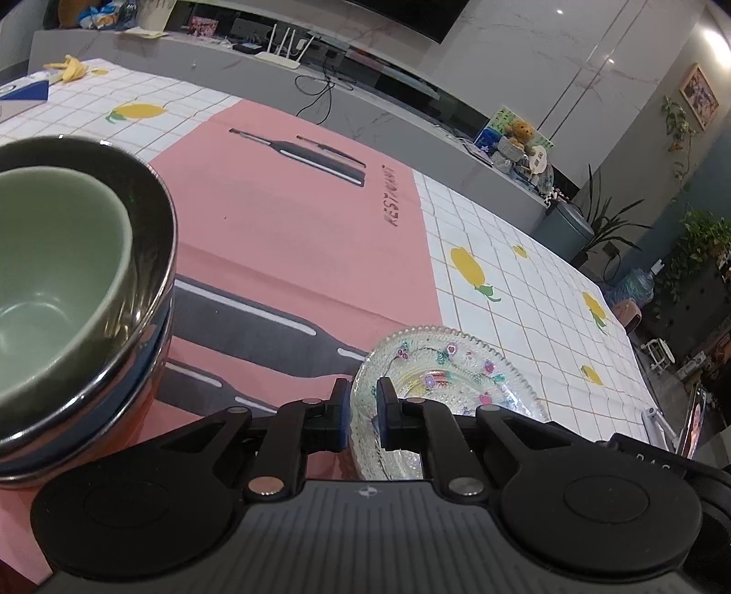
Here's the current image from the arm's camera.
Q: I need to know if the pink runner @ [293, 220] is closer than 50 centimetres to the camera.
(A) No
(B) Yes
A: (B)
